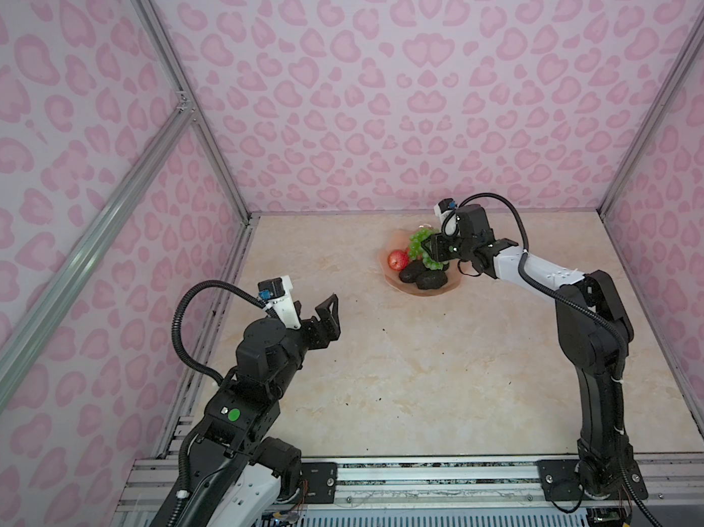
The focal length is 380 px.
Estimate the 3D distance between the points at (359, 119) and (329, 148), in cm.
13.0
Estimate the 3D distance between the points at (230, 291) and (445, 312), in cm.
58.5
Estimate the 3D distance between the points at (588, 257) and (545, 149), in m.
0.35
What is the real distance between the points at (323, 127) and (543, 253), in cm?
73.3
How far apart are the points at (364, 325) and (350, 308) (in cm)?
6.8
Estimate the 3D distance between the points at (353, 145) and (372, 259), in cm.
33.4
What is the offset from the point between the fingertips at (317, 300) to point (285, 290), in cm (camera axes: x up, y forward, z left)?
3.2, -10.7, 2.7
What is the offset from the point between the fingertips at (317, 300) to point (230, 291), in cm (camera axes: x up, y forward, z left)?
3.9, -17.8, 8.6
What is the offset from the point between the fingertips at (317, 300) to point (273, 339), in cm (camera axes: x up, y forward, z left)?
-2.2, -21.3, 1.1
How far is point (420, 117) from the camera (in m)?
1.02
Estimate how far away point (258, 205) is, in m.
1.25
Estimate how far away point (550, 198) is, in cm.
123.1
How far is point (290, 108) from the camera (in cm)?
98.6
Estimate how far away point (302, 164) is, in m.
1.13
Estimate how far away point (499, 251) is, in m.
0.73
